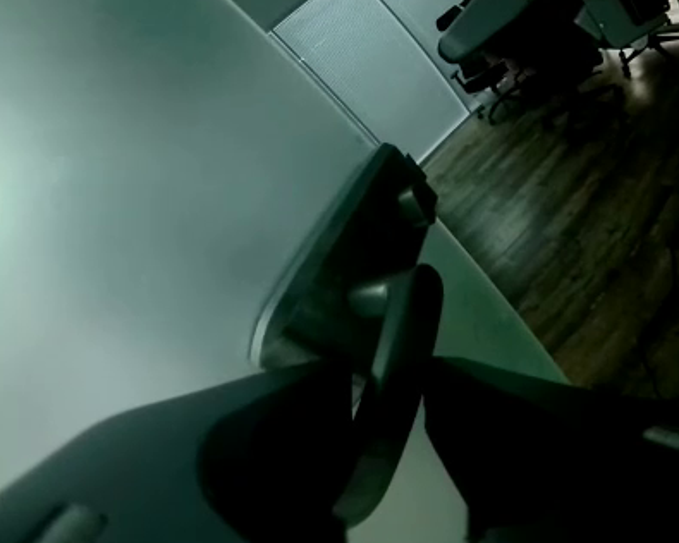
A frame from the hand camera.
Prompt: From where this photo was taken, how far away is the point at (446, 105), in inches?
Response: Approx. 91.3 inches

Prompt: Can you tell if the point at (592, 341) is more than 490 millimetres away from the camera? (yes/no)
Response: Yes

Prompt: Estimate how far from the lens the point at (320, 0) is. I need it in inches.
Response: Approx. 70.0 inches

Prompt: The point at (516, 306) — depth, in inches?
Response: Approx. 39.2 inches

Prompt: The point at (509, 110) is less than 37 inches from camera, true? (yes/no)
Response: No

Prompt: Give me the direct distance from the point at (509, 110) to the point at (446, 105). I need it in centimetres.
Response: Approx. 76.4 centimetres

